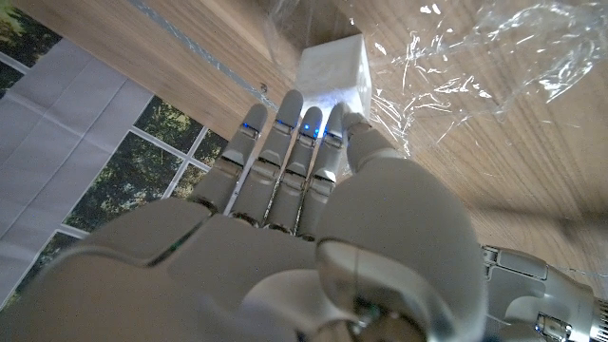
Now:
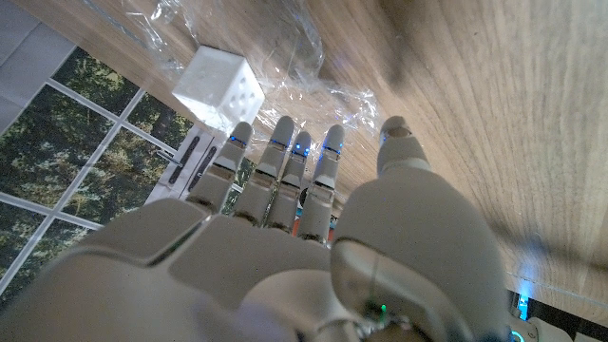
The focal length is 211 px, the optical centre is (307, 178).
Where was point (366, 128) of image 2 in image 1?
[496, 119]
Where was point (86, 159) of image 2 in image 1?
[160, 196]
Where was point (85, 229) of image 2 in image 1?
hidden
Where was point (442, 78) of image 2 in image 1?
out of view
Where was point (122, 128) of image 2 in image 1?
[189, 165]
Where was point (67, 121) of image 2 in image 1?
[145, 162]
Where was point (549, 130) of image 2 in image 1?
out of view
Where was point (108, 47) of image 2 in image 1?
[190, 88]
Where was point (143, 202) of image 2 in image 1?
hidden
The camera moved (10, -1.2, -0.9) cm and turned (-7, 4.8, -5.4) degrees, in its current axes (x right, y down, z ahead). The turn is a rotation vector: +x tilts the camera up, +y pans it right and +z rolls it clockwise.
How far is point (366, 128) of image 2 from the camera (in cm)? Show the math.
In image 1: (496, 119)
Lens distortion: small
Corrected for the turn = (496, 119) rotated by (7, -4.8, 5.4) degrees = (478, 112)
Disparity in x = 478 - 366 = 112 px
Pixels from centre = 478 - 307 = 171 px
Depth = (focal length * move right - pixels from centre * move ahead) / disparity = (211 * 10 - 171 * (-0.9)) / 112 = (2110 - (-153.9)) / 112 = 2263.9 / 112 = 20.2 cm
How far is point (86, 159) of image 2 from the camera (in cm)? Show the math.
In image 1: (160, 196)
Lens distortion: small
Corrected for the turn = (160, 196) rotated by (7, -4.8, 5.4) degrees = (132, 155)
Disparity in x = 132 - 86 = 46 px
Pixels from centre = 132 - 307 = -175 px
Depth = (focal length * move right - pixels from centre * move ahead) / disparity = (211 * 10 - (-175) * (-0.9)) / 46 = (2110 - 157.5) / 46 = 1952.5 / 46 = 42.4 cm
